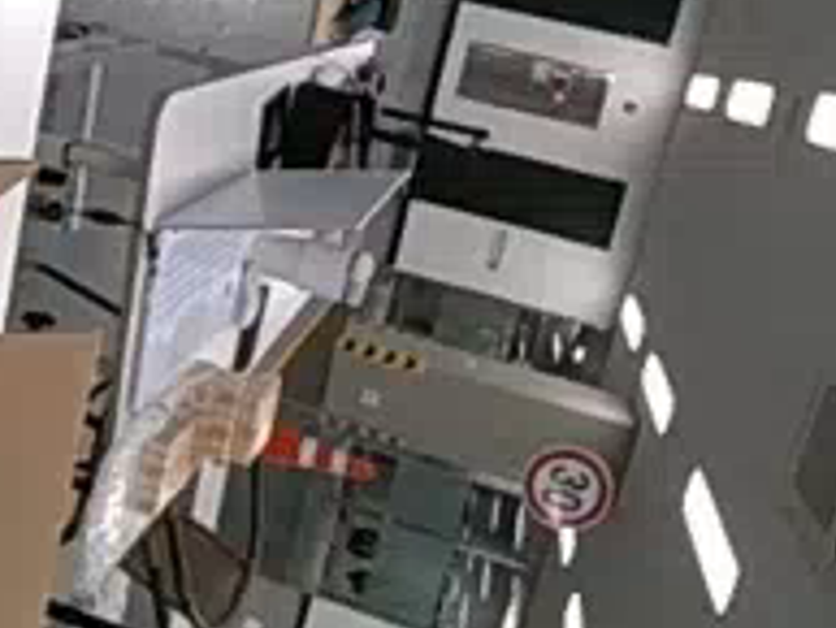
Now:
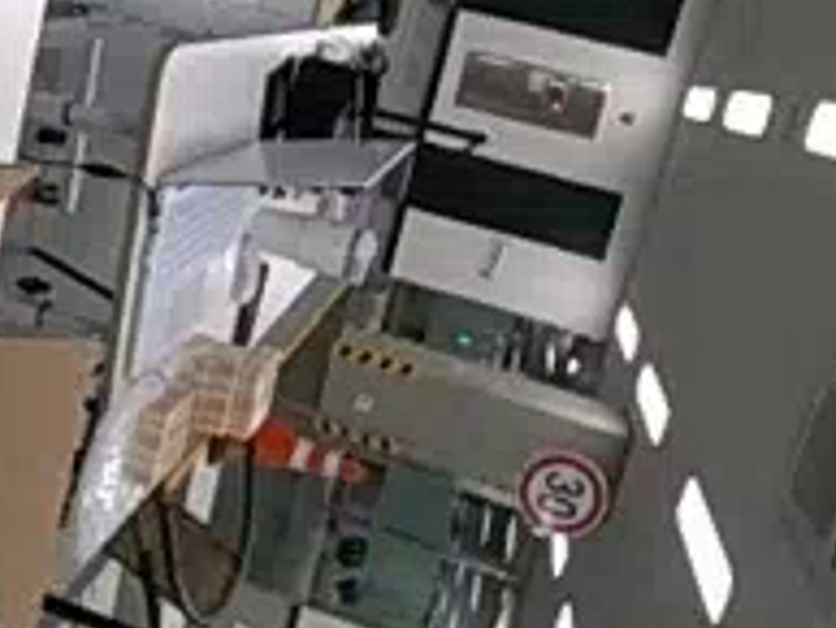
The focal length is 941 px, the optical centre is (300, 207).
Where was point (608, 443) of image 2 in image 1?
[614, 434]
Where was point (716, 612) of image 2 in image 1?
[722, 604]
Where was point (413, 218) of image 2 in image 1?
[417, 211]
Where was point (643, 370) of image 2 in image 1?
[648, 360]
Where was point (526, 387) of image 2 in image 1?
[531, 379]
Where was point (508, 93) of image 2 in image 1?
[511, 84]
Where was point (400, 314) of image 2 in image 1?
[405, 306]
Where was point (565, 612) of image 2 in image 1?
[574, 603]
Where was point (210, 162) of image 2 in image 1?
[208, 200]
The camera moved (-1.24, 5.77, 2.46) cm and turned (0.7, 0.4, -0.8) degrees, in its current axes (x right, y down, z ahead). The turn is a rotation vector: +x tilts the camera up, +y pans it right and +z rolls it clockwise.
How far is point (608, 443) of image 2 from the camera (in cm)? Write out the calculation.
Same point in image 1: (614, 434)
Lens distortion: small
Corrected for the turn = (614, 434) rotated by (-0.7, -0.4, 0.8) degrees = (604, 450)
Disparity in y = 450 - 443 = 7 px, too small to triangulate
Estimated depth ≈ 749.2 cm
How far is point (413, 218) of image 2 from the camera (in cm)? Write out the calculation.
Same point in image 1: (417, 211)
Lens distortion: small
Corrected for the turn = (417, 211) rotated by (-0.7, -0.4, 0.8) degrees = (410, 224)
Disparity in y = 224 - 218 = 6 px, too small to triangulate
Estimated depth ≈ 926.5 cm
